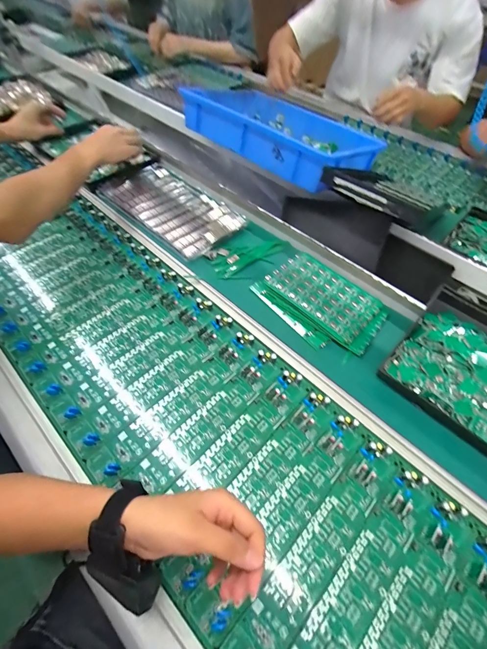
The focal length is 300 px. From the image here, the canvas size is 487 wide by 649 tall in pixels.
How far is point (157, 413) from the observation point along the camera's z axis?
41.0 cm

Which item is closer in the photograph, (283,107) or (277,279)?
(277,279)

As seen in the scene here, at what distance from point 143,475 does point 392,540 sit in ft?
0.97

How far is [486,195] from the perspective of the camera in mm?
754

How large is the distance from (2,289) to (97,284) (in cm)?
15.8

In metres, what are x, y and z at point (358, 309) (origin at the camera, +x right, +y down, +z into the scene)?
(0.187, -0.024, 0.490)

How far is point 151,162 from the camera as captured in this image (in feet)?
2.42

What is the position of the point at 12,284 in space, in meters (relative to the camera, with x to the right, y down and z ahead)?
(-0.405, -0.070, 0.529)

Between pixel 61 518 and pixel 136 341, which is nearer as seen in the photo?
pixel 61 518

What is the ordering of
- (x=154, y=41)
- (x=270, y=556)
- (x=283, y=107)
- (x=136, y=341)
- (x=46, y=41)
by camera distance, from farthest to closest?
(x=46, y=41) → (x=154, y=41) → (x=283, y=107) → (x=136, y=341) → (x=270, y=556)

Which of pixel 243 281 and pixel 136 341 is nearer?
pixel 136 341

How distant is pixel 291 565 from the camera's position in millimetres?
323

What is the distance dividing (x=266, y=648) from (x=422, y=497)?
0.23 metres

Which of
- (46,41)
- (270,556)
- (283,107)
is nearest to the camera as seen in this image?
(270,556)

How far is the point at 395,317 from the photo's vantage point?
0.51 meters

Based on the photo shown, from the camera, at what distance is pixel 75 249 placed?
585 mm

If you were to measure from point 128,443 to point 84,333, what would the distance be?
198mm

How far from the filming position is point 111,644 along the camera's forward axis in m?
0.36

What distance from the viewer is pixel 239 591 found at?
0.778 feet

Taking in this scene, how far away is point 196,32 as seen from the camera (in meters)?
1.27

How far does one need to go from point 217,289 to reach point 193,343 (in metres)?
0.12

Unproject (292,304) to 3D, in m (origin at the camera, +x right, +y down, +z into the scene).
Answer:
(0.081, -0.032, 0.494)

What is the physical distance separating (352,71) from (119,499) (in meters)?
1.30
